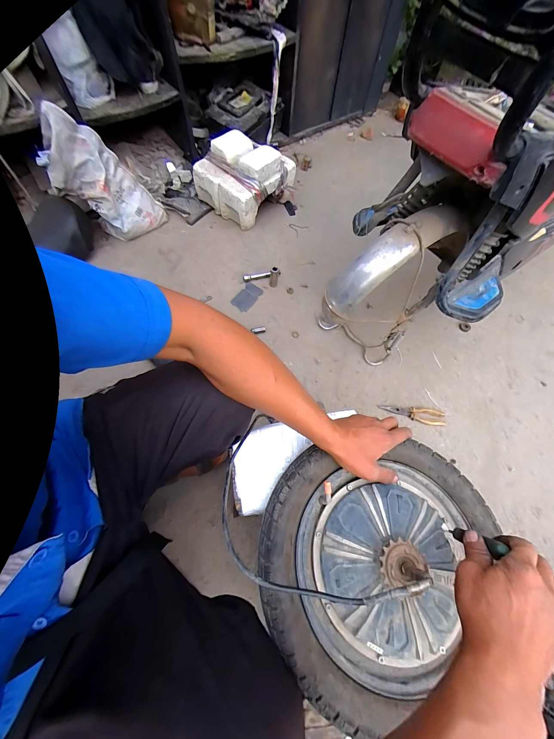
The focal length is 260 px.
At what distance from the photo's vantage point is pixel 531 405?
0.830 m

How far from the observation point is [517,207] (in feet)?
1.287

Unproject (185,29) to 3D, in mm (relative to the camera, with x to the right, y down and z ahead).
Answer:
(-419, -1559, 1196)

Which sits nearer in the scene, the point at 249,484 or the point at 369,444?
the point at 369,444

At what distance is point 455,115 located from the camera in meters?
0.338

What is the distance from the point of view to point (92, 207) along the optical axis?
87.4 centimetres

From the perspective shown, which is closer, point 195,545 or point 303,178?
point 195,545

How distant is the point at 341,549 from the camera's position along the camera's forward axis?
1.185 feet

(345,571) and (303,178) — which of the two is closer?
(345,571)

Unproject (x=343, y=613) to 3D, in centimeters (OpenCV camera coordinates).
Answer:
(8.6, 31.7, 33.9)

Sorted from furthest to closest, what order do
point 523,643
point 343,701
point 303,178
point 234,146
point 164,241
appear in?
point 303,178
point 234,146
point 164,241
point 343,701
point 523,643

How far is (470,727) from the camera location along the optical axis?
197mm

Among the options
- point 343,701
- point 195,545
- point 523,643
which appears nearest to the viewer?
point 523,643

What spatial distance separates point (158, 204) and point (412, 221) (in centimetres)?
99.2

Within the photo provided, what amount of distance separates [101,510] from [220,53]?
194.4cm

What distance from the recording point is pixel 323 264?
1.068 meters

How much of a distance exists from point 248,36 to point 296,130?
552 millimetres

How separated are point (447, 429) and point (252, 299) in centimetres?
77.5

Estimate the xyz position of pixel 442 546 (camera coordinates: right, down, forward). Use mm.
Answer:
(235, 251, 371)

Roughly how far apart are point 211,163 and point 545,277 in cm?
145.9

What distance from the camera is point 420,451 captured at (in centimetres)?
43.0

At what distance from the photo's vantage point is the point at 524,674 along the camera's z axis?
220mm

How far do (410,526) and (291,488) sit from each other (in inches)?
7.07
